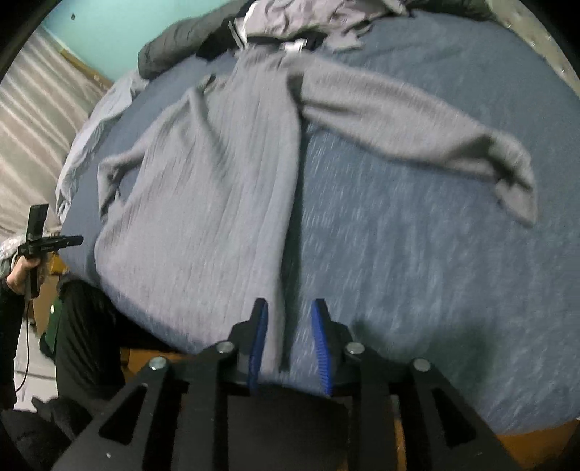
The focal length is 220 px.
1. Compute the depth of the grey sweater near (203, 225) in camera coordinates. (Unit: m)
0.276 m
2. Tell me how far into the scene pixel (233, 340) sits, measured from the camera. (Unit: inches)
3.3 in
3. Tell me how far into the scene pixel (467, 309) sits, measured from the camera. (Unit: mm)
138 mm
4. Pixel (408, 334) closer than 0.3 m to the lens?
Yes
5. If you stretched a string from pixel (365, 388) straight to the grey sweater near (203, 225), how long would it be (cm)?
26.9 cm
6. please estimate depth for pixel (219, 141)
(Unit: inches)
13.1 in
